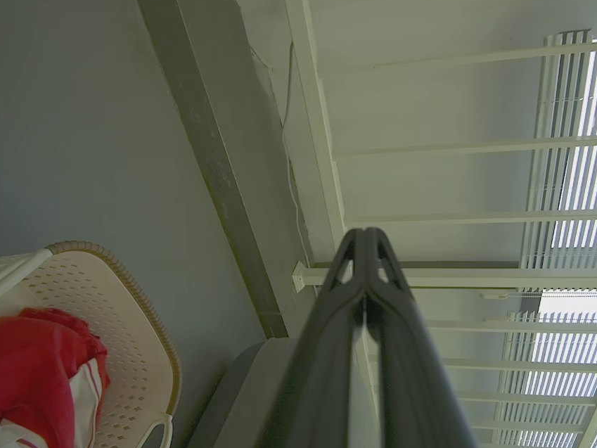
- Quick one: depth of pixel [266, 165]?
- 0.91 meters.
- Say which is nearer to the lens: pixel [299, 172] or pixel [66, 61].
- Pixel [66, 61].
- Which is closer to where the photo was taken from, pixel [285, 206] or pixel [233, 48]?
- Pixel [233, 48].
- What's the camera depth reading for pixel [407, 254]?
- 1.11 meters.
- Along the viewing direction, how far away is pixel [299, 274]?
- 1.07 meters.
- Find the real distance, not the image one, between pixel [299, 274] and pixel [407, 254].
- 0.37 meters.
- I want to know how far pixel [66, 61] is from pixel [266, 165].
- 0.47 meters.
